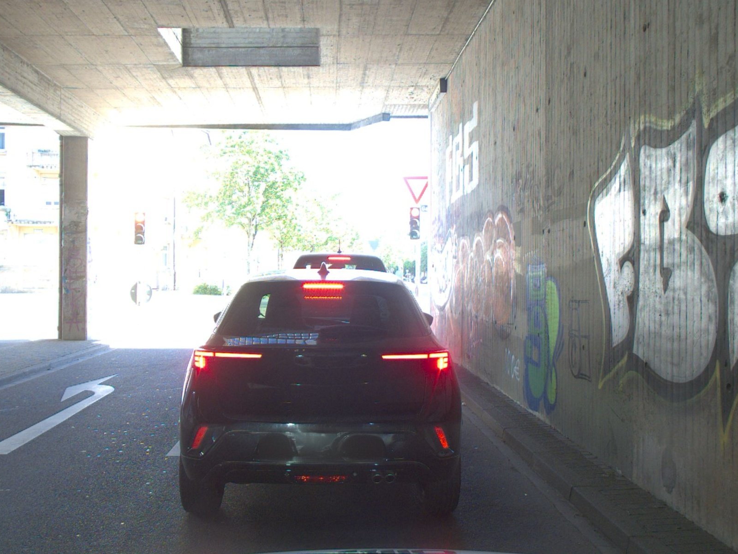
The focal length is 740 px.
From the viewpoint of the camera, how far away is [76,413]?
26.4ft

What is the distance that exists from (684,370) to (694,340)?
0.22m

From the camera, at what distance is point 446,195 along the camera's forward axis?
13.8 metres

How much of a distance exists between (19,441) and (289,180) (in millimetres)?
52004

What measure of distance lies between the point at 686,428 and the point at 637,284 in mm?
1116

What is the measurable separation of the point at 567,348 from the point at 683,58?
9.70ft

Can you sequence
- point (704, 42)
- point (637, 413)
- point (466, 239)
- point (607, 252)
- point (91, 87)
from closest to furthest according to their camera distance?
point (704, 42), point (637, 413), point (607, 252), point (466, 239), point (91, 87)

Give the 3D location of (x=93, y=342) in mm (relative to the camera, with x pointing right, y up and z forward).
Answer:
(-5531, -1257, 14887)

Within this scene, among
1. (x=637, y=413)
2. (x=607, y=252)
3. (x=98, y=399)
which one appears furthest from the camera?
(x=98, y=399)

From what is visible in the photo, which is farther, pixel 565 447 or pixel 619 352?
pixel 565 447

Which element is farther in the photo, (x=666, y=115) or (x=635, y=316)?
(x=635, y=316)

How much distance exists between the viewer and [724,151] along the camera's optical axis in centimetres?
423

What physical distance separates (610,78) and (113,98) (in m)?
11.2

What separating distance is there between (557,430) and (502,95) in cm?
430

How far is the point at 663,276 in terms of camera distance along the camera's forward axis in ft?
16.4

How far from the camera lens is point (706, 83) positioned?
4408 mm

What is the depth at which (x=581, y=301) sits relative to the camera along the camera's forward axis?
21.7ft

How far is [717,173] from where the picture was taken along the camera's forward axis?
4.27 meters

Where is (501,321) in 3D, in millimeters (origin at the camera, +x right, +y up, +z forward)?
(1686, -534, 9492)

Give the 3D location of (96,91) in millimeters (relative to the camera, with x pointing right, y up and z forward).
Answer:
(-5146, 3342, 13970)

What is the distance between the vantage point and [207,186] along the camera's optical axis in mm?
67487

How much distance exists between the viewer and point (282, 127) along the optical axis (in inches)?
690

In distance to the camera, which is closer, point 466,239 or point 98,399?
point 98,399
